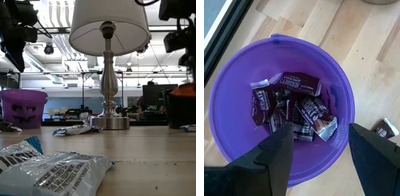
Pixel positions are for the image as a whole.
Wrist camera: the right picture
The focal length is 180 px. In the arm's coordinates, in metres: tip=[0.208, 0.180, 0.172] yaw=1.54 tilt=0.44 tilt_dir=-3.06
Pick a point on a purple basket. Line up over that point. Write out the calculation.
Purple basket: pixel (234, 109)
Going straight down, the gripper lands at: (319, 122)
Offset right in the picture ≈ -0.101 m
Offset up in the picture ≈ 0.017 m
Picture right, in the arm's axes = (cos(yaw), sin(yaw)) = (cos(1.54), sin(1.54)) = (0.031, 1.000)
Picture up, in the arm's axes = (-sin(yaw), cos(yaw)) = (-1.000, 0.031)
Move = offset right × picture right + offset up × picture up = -0.101 × (0.031, 1.000) + 0.017 × (-1.000, 0.031) = (-0.020, -0.100) m
Goal = tip + move = (0.208, 0.180) + (-0.020, -0.100) = (0.188, 0.080) m
Length of the move = √((-0.020)² + (-0.100)²) = 0.102 m
Lined up already (within 0.02 m)? 0.102 ≥ 0.02, so no
